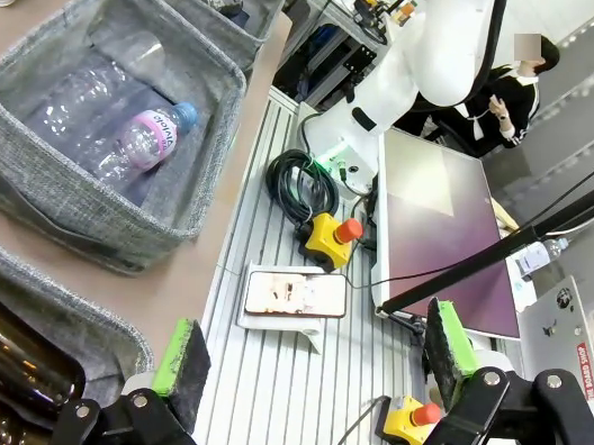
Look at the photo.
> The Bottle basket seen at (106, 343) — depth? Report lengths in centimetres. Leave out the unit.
29.3
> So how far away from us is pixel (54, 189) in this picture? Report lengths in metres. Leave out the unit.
0.270
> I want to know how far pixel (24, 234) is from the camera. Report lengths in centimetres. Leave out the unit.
30.9
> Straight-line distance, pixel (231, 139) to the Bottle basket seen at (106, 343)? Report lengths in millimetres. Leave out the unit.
245
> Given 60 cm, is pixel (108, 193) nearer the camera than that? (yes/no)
yes
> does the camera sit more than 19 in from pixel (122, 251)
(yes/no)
no
